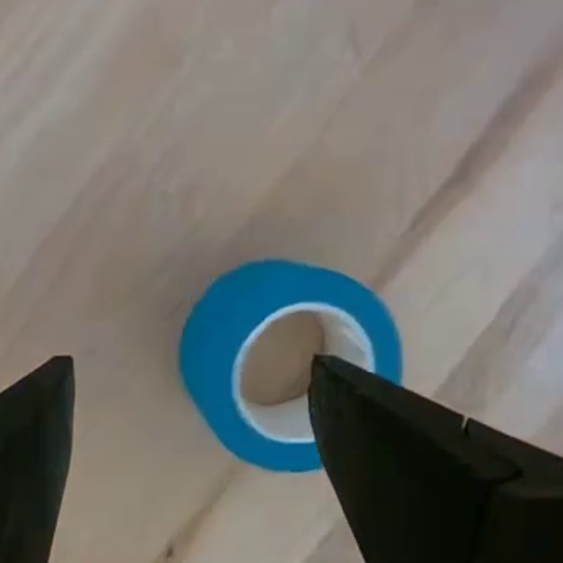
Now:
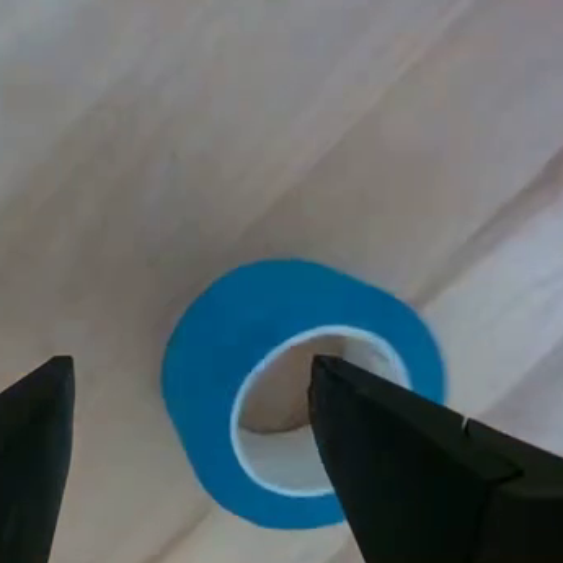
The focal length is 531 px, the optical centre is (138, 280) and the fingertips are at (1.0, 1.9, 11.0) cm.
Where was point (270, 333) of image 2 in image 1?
[256, 316]
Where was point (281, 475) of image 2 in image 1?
[280, 426]
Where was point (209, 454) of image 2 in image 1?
[216, 412]
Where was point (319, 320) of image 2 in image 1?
[292, 300]
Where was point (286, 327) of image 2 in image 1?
[268, 309]
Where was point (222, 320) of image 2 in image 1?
[214, 311]
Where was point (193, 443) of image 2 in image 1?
[203, 406]
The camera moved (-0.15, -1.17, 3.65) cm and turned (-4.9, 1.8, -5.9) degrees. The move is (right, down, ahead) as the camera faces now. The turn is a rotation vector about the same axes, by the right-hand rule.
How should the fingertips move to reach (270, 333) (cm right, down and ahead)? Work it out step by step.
Match in image 1: (256, 316)
Lens distortion: small
Corrected for the turn = (256, 316) rotated by (4.9, -1.8, 5.9) degrees = (236, 281)
Shift in y = 281 - 333 = -52 px
Pixels from centre = 281 - 280 = 1 px
Depth = (focal length * move down - pixels from centre * move ahead) / shift = (531 * (-1.17) - 1 * 3.65) / (-52) = (-621.27 - 3.65) / (-52) = -624.92 / (-52) = 12.0 cm
Right of the camera = (x - centre x) * depth / focal length = (270 - 138) * 12.0 / 531 = 3.0 cm
Down from the camera = (y - centre y) * depth / focal length = (333 - 280) * 12.0 / 531 = 1.2 cm
Offset = (right, down, depth) - fingertips = (3.0, 1.2, 12.0) - (1.0, 1.9, 11.0) = (2.0, -0.7, 1.0) cm
Between the fingers? maybe
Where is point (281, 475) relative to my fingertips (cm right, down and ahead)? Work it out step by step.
Match in image 1: (280, 426)
Lens distortion: small
Corrected for the turn = (280, 426) rotated by (4.9, -1.8, 5.9) degrees = (247, 390)
Shift in y = 390 - 475 = -85 px
Pixels from centre = 390 - 280 = 110 px
Depth = (focal length * move down - pixels from centre * move ahead) / shift = (531 * (-1.17) - 110 * 3.65) / (-85) = (-621.27 - 401.5) / (-85) = -1022.77 / (-85) = 12.0 cm
Right of the camera = (x - centre x) * depth / focal length = (281 - 138) * 12.0 / 531 = 3.2 cm
Down from the camera = (y - centre y) * depth / focal length = (475 - 280) * 12.0 / 531 = 4.4 cm
Offset = (right, down, depth) - fingertips = (3.2, 4.4, 12.0) - (1.0, 1.9, 11.0) = (2.2, 2.5, 1.0) cm
Between the fingers? no
